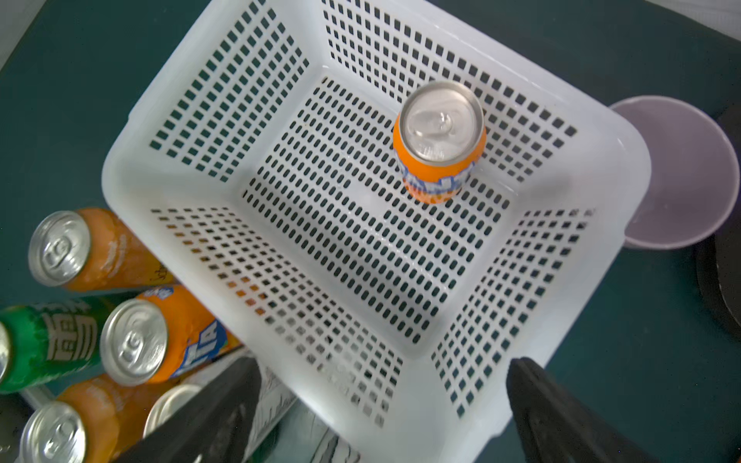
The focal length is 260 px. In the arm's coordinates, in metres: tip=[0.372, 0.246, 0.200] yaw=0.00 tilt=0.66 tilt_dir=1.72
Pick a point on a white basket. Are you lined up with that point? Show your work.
White basket: pixel (387, 298)
Going straight down, the gripper lands at: (398, 313)
Gap right in the image ~ -0.012 m
Gap up in the image ~ 0.013 m
Image right, in the arm's axes = (cos(yaw), sin(yaw)) = (cos(0.00), sin(0.00)) = (1.000, 0.000)
Image up, in the arm's axes = (-sin(yaw), cos(yaw)) = (0.000, 1.000)
Move = gap right * image right + gap up * image up = -0.012 * (1.000, 0.000) + 0.013 * (0.000, 1.000) = (-0.012, 0.013) m
Goal = tip + move = (0.372, 0.246) + (-0.012, 0.013) = (0.360, 0.259) m
Length of the move = sqrt((-0.012)**2 + 0.013**2) = 0.018 m
Lined up (within 0.02 m)? 0.018 < 0.02, so yes
